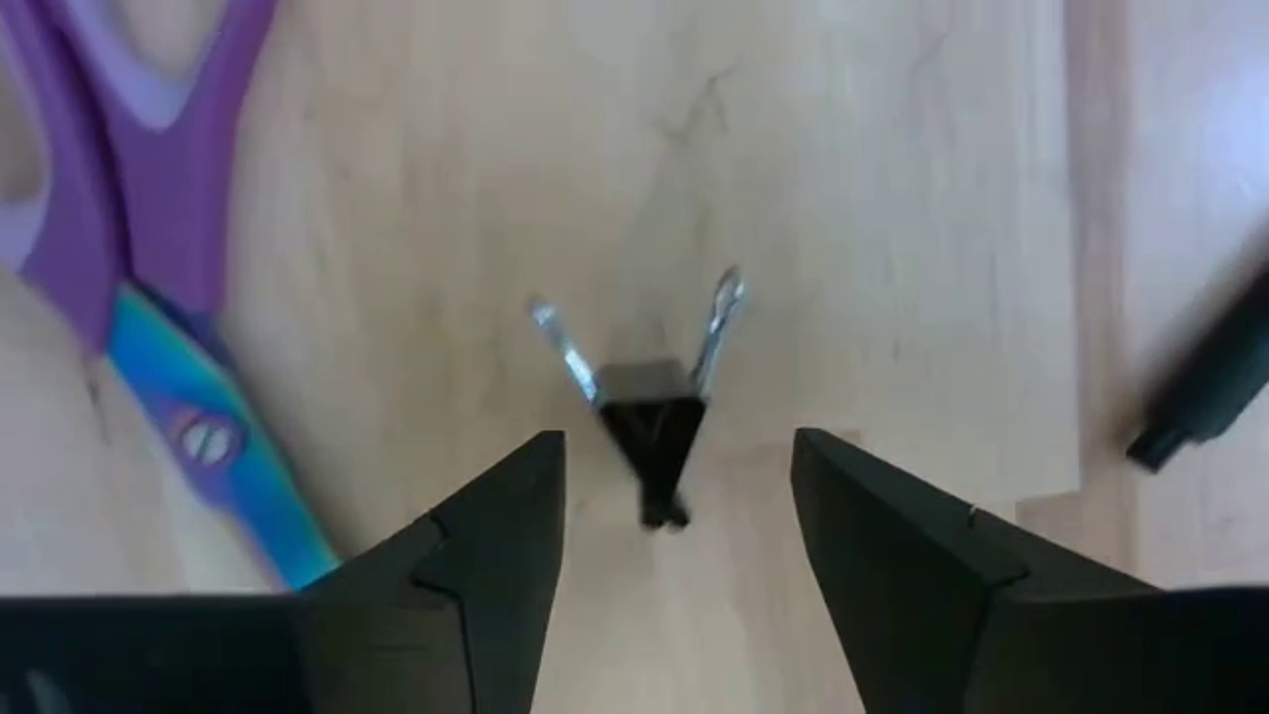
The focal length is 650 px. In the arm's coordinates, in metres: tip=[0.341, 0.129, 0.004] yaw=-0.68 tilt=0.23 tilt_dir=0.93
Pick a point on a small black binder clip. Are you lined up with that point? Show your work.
Small black binder clip: at (645, 421)
Where the gripper would land: (691, 456)
Offset right in the picture: about -0.008 m
Offset up in the picture: about 0.007 m
Picture right, in the arm's axes = (cos(yaw), sin(yaw)) = (cos(-0.68), sin(-0.68)) = (0.778, -0.629)
Picture up, in the arm's axes = (-sin(yaw), cos(yaw)) = (0.629, 0.778)
Move = offset right * picture right + offset up * picture up = -0.008 * (0.778, -0.629) + 0.007 * (0.629, 0.778) = (-0.002, 0.010) m
Goal = tip + move = (0.341, 0.129) + (-0.002, 0.010) = (0.339, 0.139) m
Distance to move = sqrt((-0.002)^2 + 0.010^2) = 0.010 m
Lined up (within 0.02 m)? 0.010 < 0.02, so yes
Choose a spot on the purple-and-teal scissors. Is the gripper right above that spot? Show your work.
Purple-and-teal scissors: at (119, 258)
Where the gripper would land: (691, 456)
Offset right in the picture: about -0.093 m
Offset up in the picture: about 0.034 m
Picture right, in the arm's axes = (cos(yaw), sin(yaw)) = (cos(-0.68), sin(-0.68)) = (0.778, -0.629)
Picture up, in the arm's axes = (-sin(yaw), cos(yaw)) = (0.629, 0.778)
Move = offset right * picture right + offset up * picture up = -0.093 * (0.778, -0.629) + 0.034 * (0.629, 0.778) = (-0.051, 0.085) m
Goal = tip + move = (0.341, 0.129) + (-0.051, 0.085) = (0.290, 0.214) m
Distance to move = sqrt((-0.051)^2 + 0.085^2) = 0.099 m
Lined up (within 0.02 m)? 0.099 >= 0.02, so no
